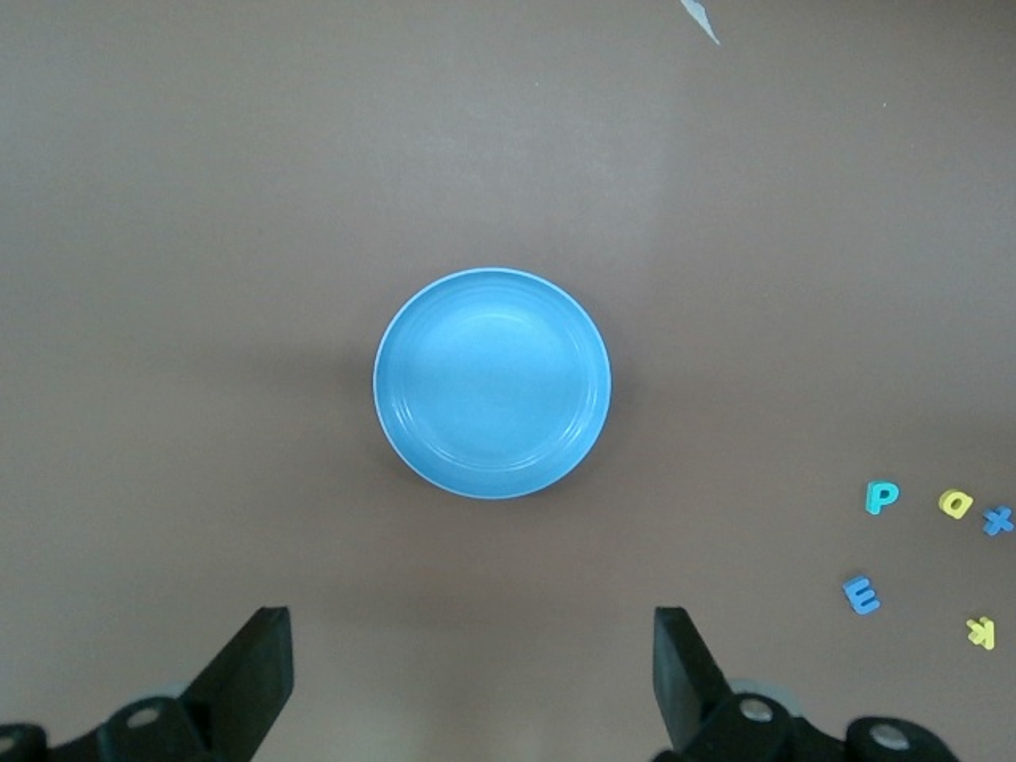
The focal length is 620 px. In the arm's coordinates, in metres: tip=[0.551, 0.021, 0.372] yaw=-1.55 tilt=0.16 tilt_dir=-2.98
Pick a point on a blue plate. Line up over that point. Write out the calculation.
Blue plate: at (494, 384)
Where the gripper would land: (489, 352)
Gap right in the image ≈ 0.003 m
Gap up in the image ≈ -0.028 m
Image right, in the arm's axes = (cos(yaw), sin(yaw)) = (cos(-1.55), sin(-1.55)) = (0.021, -1.000)
Image up, in the arm's axes = (-sin(yaw), cos(yaw)) = (1.000, 0.021)
Move = gap right × image right + gap up × image up = 0.003 × (0.021, -1.000) + (-0.028) × (1.000, 0.021) = (-0.028, -0.004) m
New position = tip + move = (0.551, 0.021) + (-0.028, -0.004) = (0.523, 0.017) m
Distance to move = √((-0.028)² + (-0.004)²) = 0.028 m
Lined up to begin with (within 0.02 m)? 0.028 ≥ 0.02, so no
